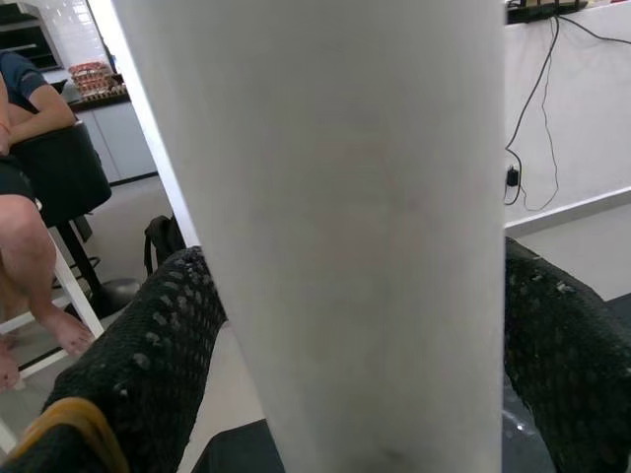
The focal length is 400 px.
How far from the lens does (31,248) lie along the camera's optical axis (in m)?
0.888

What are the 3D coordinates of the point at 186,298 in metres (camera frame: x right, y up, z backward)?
(-0.024, -0.012, -0.072)

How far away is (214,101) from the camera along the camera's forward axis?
4.7cm

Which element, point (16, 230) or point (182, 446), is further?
point (16, 230)

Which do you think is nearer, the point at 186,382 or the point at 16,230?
the point at 186,382

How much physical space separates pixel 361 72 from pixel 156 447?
0.061m

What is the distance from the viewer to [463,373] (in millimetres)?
62

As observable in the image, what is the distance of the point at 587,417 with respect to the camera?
60 millimetres

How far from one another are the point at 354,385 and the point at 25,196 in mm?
1073

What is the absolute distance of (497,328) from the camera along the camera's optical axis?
0.064 metres

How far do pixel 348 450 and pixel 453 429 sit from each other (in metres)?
0.018

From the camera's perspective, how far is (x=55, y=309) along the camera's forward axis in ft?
3.296

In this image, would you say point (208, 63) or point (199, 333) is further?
point (199, 333)

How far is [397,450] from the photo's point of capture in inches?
2.50

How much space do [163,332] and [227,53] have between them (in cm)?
4.5

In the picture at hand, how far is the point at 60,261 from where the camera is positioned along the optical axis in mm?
981

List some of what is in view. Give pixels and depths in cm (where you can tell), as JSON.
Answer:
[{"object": "seated person", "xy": [30, 197], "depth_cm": 90.4}, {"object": "tube", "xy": [345, 227]}]

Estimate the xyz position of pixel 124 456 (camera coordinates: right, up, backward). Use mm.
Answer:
(-27, -32, -57)
